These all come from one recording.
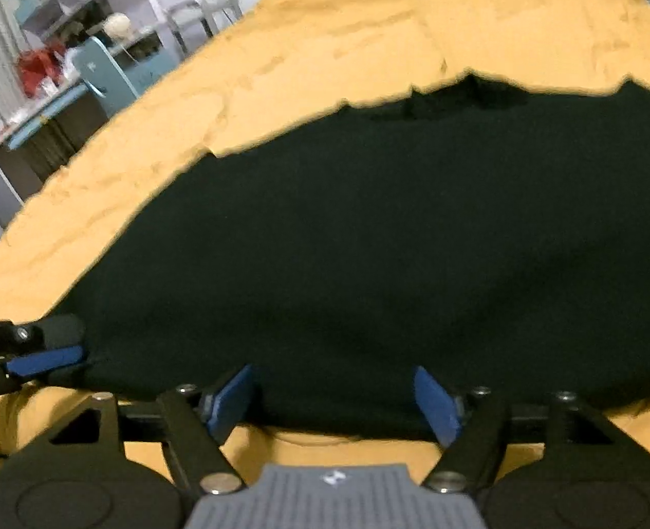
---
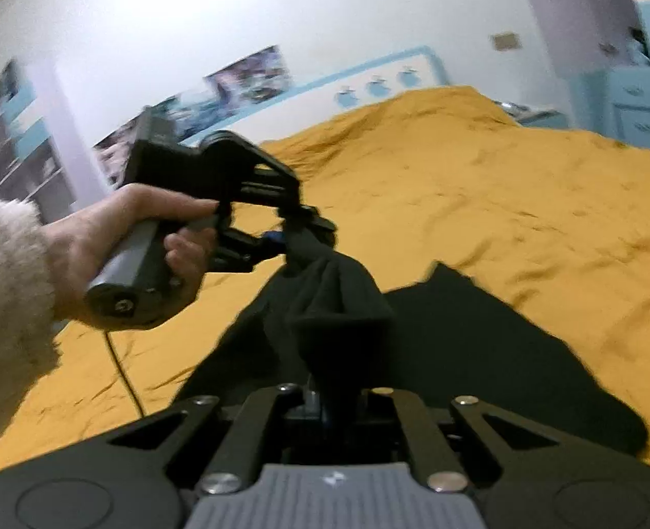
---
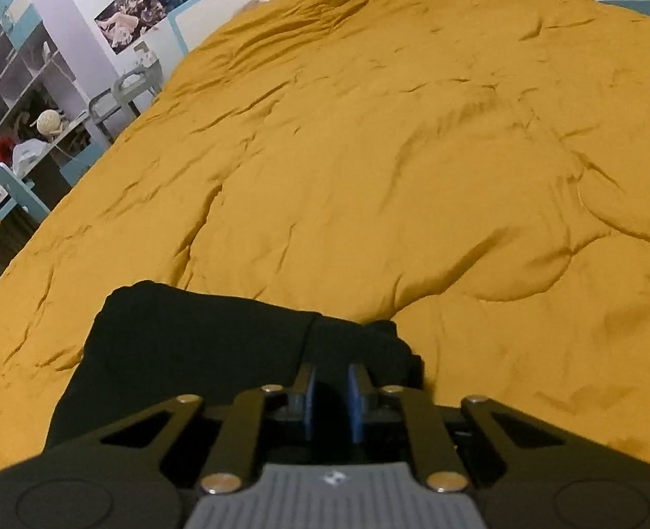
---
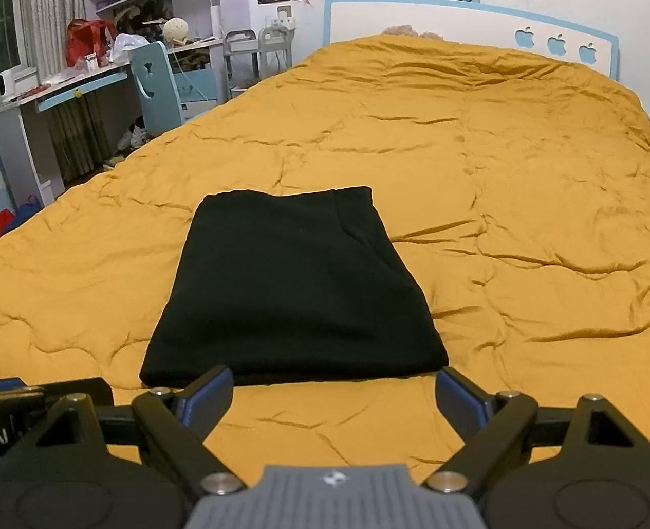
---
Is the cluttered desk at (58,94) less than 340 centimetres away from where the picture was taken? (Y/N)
Y
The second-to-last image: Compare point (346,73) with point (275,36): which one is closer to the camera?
point (346,73)
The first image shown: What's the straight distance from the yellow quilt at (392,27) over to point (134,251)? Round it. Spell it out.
eighty centimetres
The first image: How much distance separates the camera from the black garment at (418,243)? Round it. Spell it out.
twenty-one centimetres
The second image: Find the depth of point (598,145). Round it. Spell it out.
sixty-four centimetres
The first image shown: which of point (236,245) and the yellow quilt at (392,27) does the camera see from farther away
the yellow quilt at (392,27)
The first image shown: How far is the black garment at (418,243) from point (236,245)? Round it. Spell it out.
thirteen centimetres
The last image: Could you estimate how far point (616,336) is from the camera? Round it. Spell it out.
thirty-seven centimetres
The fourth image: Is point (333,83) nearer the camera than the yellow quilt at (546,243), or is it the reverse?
the yellow quilt at (546,243)
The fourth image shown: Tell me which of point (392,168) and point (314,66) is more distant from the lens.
point (314,66)
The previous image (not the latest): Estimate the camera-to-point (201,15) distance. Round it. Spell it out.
one hundred sixty-seven centimetres
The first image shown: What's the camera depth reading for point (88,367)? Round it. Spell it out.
twenty-two centimetres
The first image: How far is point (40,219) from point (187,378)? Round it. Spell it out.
fifty-eight centimetres
